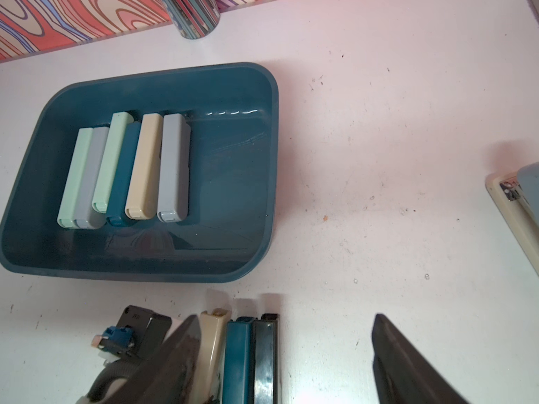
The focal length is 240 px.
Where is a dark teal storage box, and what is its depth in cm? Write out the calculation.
Location: (212, 247)
Edges: (135, 280), (139, 74)
Span in the image = sqrt((139 - 135)^2 + (280 - 74)^2) = 206 px
Real span ≈ 25.5 cm
Depth = focal length * real span / span in the image = 240 * 25.5 / 206 = 29.7 cm
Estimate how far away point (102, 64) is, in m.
0.450
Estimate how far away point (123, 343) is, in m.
0.179
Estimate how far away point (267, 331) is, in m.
0.243
